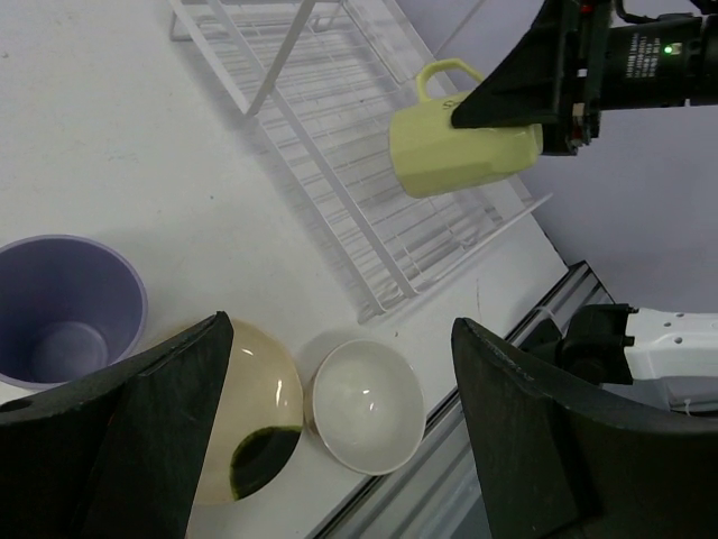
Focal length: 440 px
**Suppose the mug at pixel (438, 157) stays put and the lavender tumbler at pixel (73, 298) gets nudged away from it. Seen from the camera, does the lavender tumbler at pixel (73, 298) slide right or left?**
Left.

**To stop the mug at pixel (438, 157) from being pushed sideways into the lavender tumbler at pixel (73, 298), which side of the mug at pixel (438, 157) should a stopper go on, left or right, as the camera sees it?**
Left.

